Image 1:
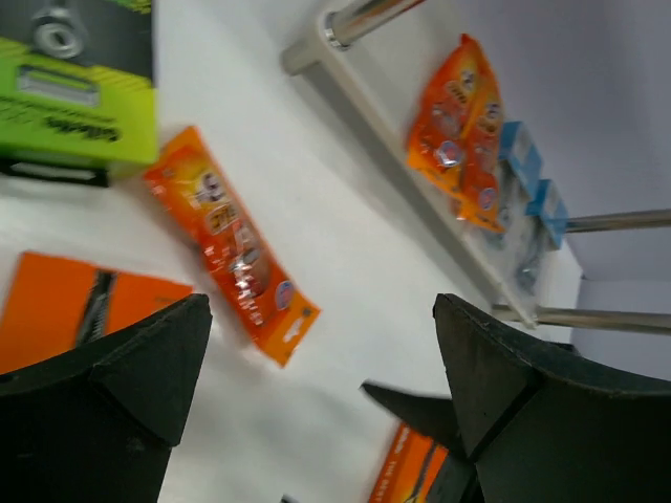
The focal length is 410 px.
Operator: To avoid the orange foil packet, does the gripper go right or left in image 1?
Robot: right
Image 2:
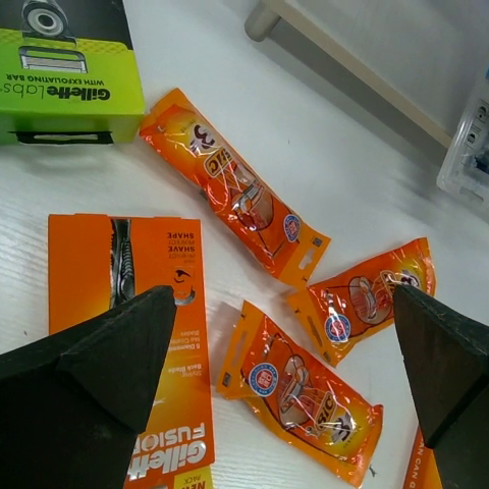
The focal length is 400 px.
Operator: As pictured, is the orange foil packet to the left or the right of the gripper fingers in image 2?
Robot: right
